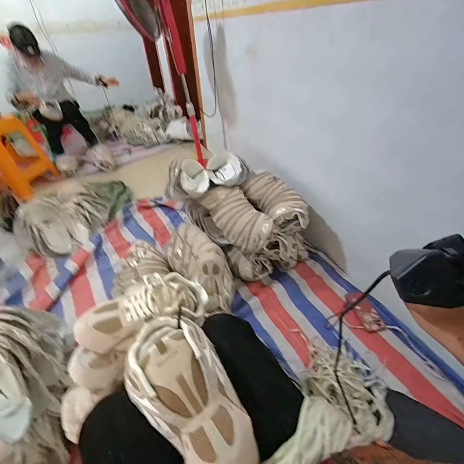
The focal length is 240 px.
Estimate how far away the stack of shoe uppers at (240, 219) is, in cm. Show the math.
Edge pixels: (209, 190), (264, 246)
Physical span ≈ 32.0 cm
Span in pixels = sqrt((264 - 209)^2 + (246 - 190)^2) = 78 px
Depth = focal length * physical span / span in pixels = 240 * 32.0 / 78 = 98.5 cm
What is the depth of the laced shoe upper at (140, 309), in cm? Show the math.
Edge pixels: (75, 339), (201, 285)
Physical span ≈ 28.5 cm
Span in pixels = sqrt((201 - 75)^2 + (339 - 285)^2) = 137 px
Depth = focal length * physical span / span in pixels = 240 * 28.5 / 137 = 49.9 cm
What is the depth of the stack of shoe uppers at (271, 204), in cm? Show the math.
Edge pixels: (248, 178), (308, 225)
Physical span ≈ 32.3 cm
Span in pixels = sqrt((308 - 248)^2 + (225 - 178)^2) = 76 px
Depth = focal length * physical span / span in pixels = 240 * 32.3 / 76 = 102.0 cm
